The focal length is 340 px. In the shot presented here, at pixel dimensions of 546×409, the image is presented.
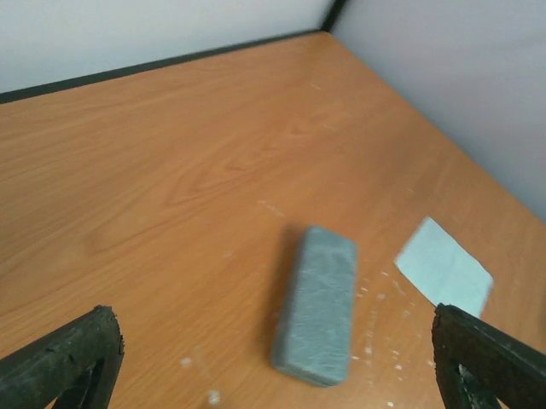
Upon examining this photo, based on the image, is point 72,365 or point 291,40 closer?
point 72,365

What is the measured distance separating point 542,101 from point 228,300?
0.693 m

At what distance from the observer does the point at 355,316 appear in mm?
385

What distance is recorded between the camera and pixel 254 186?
17.20 inches

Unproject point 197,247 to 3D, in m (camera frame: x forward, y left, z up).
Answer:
(0.359, 0.078, -0.045)

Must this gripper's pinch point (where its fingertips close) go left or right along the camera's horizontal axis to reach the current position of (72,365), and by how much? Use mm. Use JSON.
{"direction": "left", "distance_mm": 48}

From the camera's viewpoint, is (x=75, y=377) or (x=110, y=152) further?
(x=110, y=152)

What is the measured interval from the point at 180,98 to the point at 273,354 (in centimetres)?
36.1

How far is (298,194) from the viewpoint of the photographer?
0.457 m

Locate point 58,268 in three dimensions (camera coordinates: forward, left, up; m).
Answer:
(0.297, 0.190, -0.057)

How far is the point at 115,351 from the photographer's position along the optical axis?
0.099 metres

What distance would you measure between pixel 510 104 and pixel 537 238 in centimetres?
26.8

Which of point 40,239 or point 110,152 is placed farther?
point 110,152

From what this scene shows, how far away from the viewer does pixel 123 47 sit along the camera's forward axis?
468 millimetres

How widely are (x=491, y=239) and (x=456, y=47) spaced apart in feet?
1.303

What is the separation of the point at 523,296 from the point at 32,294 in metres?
0.648

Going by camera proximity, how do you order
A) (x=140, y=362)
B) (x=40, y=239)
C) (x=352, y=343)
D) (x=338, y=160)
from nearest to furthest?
(x=140, y=362)
(x=40, y=239)
(x=352, y=343)
(x=338, y=160)

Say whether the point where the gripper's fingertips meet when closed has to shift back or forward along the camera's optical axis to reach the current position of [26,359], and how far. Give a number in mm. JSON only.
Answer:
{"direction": "back", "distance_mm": 30}

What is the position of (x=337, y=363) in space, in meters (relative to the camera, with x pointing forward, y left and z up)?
(0.309, -0.063, -0.147)

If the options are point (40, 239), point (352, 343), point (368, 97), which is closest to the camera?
point (40, 239)

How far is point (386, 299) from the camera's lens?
415mm

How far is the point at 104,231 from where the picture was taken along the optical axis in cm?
33.1

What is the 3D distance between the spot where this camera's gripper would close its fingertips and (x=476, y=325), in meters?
0.051

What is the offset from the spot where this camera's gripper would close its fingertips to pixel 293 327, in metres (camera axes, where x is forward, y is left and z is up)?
(0.217, -0.021, -0.080)

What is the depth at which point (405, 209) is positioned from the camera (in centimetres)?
52.8

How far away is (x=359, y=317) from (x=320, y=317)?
83mm

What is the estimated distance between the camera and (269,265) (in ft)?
1.244
